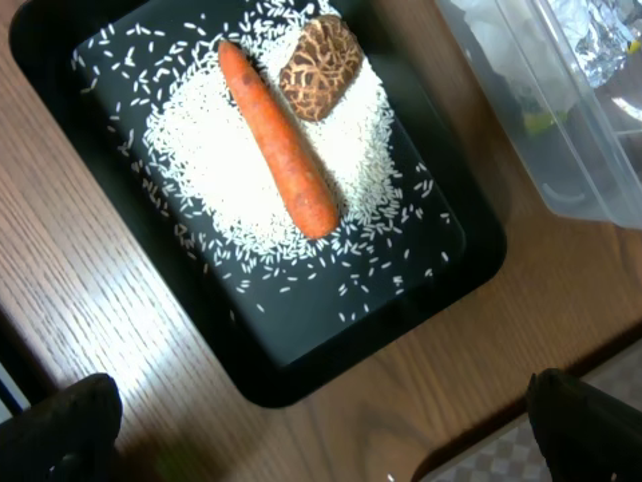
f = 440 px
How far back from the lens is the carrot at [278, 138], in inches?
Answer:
Somewhere near 10.4 in.
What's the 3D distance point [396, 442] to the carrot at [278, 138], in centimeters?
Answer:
22.7 cm
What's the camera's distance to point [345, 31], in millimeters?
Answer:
Its depth is about 265 mm.
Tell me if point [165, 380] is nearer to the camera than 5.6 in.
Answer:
No.
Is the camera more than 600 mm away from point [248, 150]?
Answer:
No.
